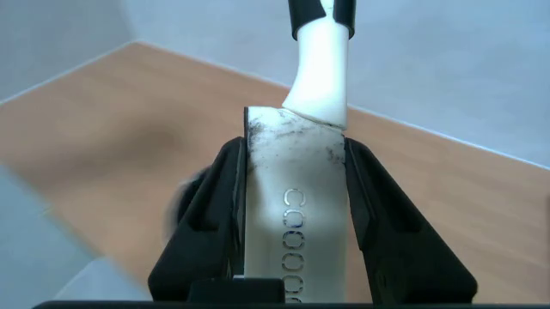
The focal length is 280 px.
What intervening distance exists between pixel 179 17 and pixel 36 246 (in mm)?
968

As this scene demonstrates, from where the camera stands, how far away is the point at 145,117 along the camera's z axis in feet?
2.417

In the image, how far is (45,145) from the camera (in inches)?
26.81

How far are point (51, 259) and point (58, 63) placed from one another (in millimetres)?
748

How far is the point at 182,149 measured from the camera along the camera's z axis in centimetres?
64.1

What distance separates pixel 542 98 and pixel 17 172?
106.7cm

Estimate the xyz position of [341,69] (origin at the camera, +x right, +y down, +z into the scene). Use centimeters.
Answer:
(3.2, -3.9, 13.0)

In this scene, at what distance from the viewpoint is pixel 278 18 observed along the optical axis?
0.682m

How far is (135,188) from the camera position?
56.9 centimetres

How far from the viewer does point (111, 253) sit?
0.473 m

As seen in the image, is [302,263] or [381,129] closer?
[302,263]

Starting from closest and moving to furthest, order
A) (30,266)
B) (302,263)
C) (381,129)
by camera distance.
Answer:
(302,263) → (381,129) → (30,266)

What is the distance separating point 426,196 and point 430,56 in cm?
27.4

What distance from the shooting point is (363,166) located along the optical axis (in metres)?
0.110

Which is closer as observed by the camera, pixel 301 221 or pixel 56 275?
pixel 301 221

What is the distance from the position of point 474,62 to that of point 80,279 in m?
1.570

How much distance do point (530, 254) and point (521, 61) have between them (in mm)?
321

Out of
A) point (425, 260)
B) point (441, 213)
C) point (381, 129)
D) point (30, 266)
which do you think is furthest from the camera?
point (30, 266)

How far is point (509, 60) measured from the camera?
48.0cm

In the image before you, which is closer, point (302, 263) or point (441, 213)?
point (302, 263)

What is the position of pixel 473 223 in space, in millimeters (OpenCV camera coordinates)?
(351, 122, 480)

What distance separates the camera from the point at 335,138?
0.411ft

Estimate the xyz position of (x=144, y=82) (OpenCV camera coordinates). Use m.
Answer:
(-0.392, -0.218, 0.862)
